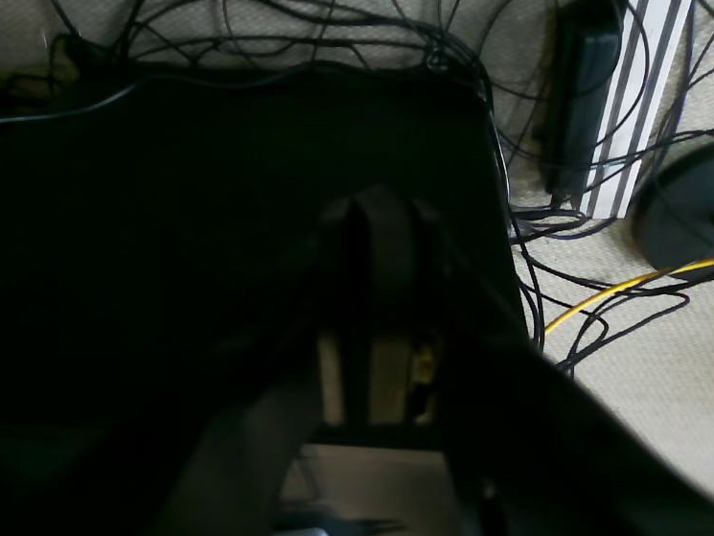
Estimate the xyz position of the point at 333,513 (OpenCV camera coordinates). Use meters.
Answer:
(-0.014, 0.147, 0.314)

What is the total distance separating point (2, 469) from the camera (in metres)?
0.299

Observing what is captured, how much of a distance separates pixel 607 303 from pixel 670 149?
0.261 m

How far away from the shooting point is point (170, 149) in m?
0.482

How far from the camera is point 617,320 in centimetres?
82.9

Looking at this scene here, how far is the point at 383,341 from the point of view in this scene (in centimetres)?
9.2

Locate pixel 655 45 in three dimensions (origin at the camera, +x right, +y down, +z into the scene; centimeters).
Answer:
(31.3, -23.3, 53.2)

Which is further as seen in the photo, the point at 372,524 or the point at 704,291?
the point at 704,291

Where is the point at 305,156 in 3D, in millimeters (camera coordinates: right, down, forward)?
(-47, -102, 476)

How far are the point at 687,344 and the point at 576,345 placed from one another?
0.176 metres

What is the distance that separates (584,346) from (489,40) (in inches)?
21.15

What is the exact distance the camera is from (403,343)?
9.2cm

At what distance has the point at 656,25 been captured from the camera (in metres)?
0.518

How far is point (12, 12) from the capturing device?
0.636m

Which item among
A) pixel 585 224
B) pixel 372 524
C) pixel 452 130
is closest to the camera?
pixel 372 524

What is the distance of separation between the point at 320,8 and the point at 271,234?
0.355m

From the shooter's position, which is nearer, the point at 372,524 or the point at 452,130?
the point at 372,524

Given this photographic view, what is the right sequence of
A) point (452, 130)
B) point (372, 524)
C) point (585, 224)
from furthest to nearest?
point (585, 224), point (452, 130), point (372, 524)

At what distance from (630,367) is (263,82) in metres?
0.756

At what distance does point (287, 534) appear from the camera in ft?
1.066

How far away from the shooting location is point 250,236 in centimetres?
38.7

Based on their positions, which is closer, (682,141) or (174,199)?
(174,199)

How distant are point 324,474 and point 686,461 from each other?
104.9 cm
